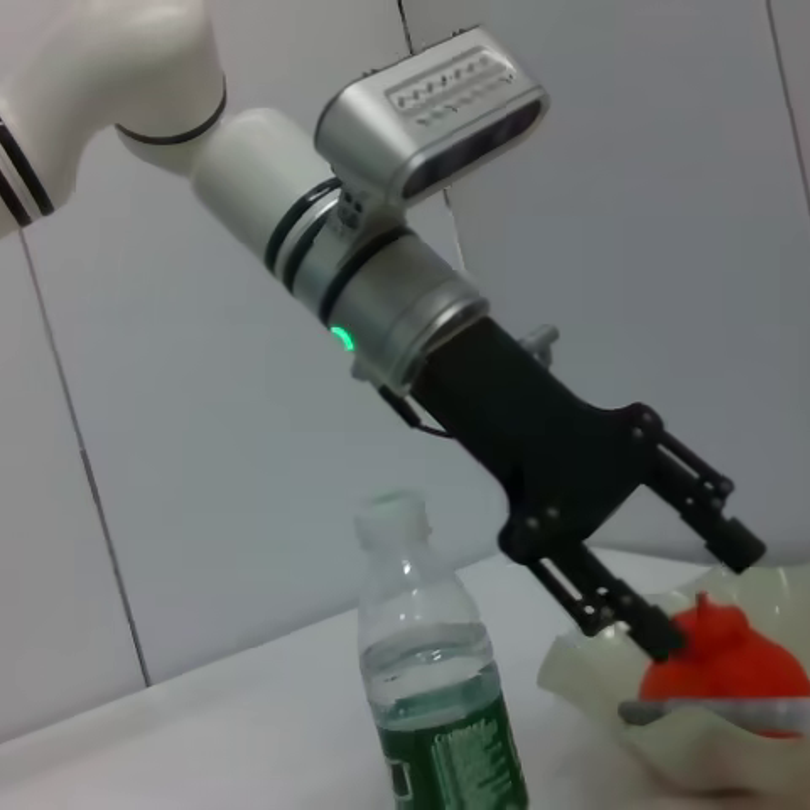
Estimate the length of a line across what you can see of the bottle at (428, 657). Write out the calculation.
Physical size ≈ 5.7 cm
Edges: (363, 674), (489, 643)
Size in the image = √((489 - 363)² + (674 - 643)²) = 130 px
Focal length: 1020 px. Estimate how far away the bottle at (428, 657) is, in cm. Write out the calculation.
Depth = focal length · physical size / size in the image = 1020 · 5.7 / 130 = 44.7 cm
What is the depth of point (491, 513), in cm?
103.3
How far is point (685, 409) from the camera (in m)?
0.824
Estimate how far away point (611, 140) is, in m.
0.818
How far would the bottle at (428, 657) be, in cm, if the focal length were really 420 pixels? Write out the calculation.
Depth = focal length · physical size / size in the image = 420 · 5.7 / 130 = 18.4 cm
